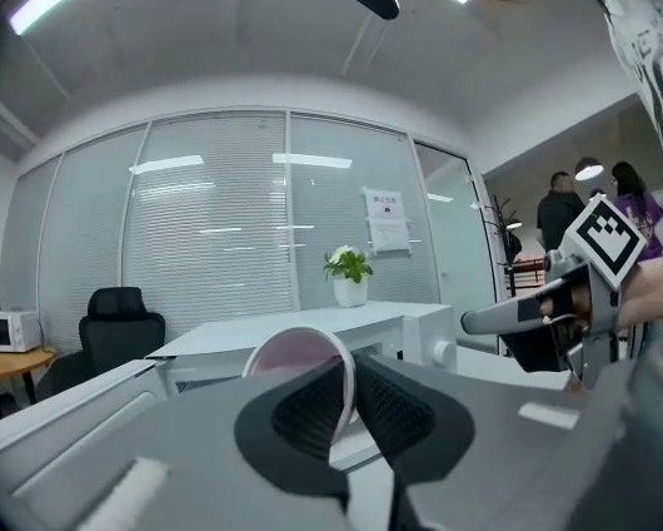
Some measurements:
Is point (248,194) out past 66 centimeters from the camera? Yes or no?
Yes

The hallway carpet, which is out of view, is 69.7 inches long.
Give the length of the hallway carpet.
69.7 inches

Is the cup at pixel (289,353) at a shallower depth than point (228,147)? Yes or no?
Yes

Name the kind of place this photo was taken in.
An office-like indoor space

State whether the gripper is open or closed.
Mostly closed, around an object

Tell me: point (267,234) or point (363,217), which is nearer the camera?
Point (267,234)

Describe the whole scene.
A gripper with black textured fingers is in the foreground, with a pale, round-rimmed object at its fingers. Behind it are white furniture, a potted plant with green leaves, a black office chair and glass partitions with blinds. On the right, a hand holds another device with a black-and-white marker, and people stand in the background.

